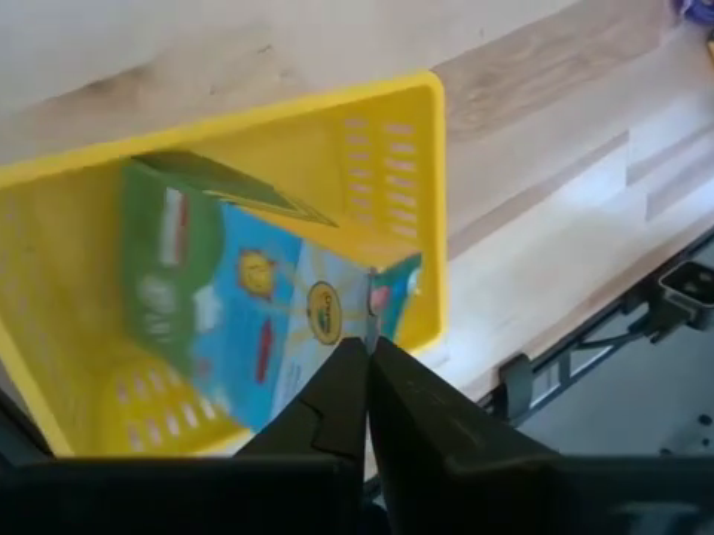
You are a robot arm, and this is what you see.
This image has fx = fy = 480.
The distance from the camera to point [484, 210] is 28.4 cm.
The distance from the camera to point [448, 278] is 28.9 cm.
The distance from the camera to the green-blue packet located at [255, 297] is 13.0 cm.
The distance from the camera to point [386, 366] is 8.8 cm.
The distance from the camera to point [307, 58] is 19.6 cm.
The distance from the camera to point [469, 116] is 25.3 cm.
